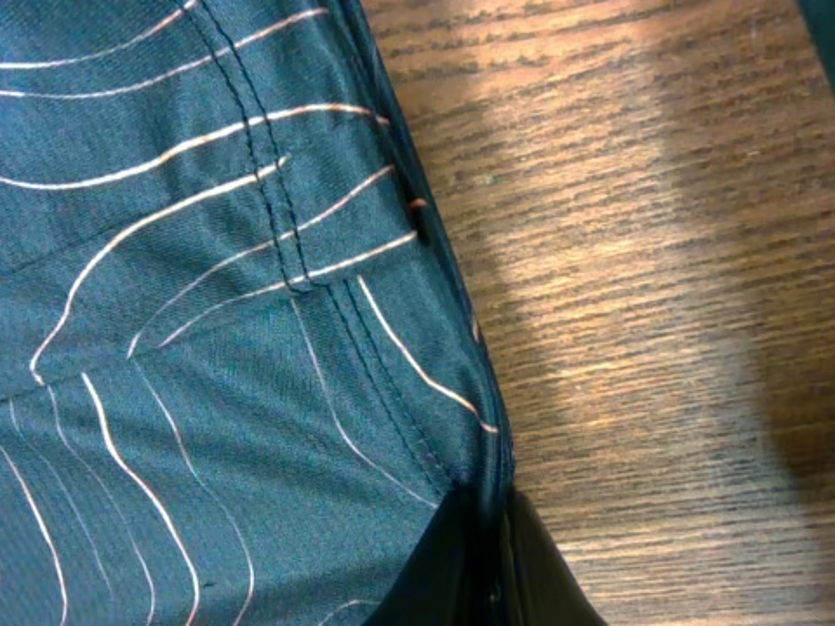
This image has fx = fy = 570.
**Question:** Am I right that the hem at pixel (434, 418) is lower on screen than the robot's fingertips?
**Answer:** no

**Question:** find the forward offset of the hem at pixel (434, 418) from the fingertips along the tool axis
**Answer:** approximately 6 millimeters

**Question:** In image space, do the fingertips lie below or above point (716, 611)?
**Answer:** above

